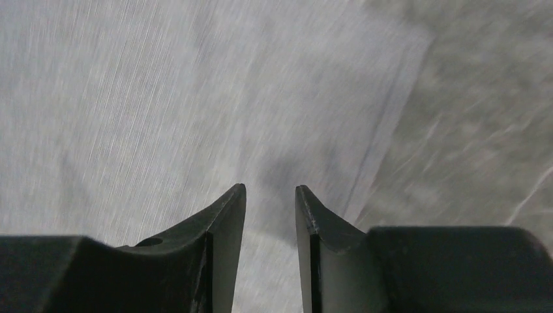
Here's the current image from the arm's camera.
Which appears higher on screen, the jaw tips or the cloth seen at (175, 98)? The cloth seen at (175, 98)
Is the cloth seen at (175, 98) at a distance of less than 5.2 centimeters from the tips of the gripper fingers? No
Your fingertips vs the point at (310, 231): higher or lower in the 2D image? Higher
